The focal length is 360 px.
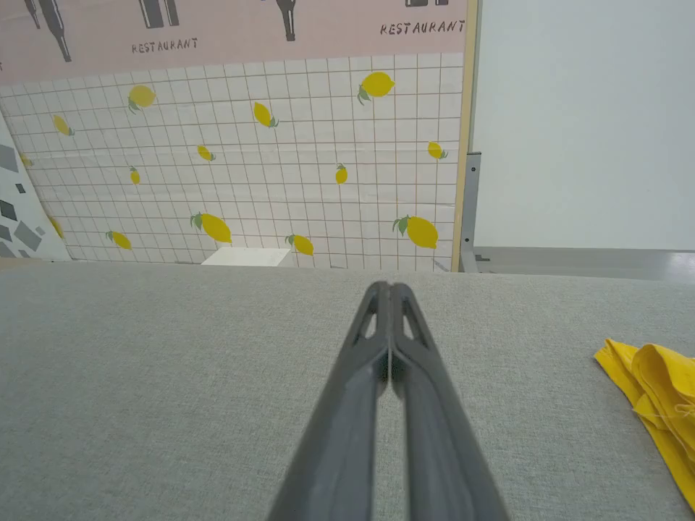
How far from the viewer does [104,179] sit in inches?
42.19

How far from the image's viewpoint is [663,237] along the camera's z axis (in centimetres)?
95.3

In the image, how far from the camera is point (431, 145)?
83.0 cm

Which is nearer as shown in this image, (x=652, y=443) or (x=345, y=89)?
(x=652, y=443)

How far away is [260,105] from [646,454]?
3.023 feet

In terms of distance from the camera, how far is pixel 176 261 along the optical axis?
1.16m

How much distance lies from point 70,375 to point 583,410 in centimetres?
41.2

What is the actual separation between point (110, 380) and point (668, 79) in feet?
3.98

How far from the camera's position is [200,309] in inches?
15.47

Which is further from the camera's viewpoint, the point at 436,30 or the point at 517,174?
the point at 517,174

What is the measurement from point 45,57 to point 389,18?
0.88 metres

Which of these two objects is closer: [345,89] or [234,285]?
[234,285]

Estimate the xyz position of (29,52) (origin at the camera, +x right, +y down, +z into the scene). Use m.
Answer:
(-0.818, -0.536, 0.934)

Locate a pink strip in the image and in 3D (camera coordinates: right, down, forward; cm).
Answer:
[203, 37], at (-33.0, -51.2, 83.1)

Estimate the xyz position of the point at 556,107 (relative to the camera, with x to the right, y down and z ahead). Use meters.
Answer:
(0.535, -0.393, 0.867)

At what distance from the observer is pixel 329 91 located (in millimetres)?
825

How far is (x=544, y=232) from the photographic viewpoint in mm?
1025

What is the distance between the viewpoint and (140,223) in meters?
1.12
